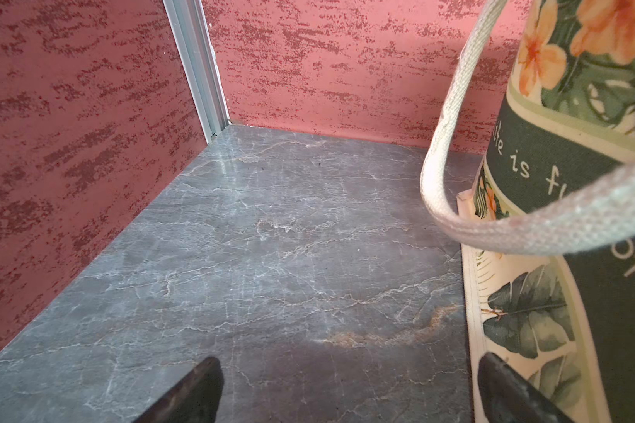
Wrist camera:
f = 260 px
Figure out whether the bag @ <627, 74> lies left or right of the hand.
Right.
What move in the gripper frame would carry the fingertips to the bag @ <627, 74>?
99mm right, 90mm up and 43mm forward.
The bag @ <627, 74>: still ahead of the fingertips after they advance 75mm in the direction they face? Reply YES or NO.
NO.
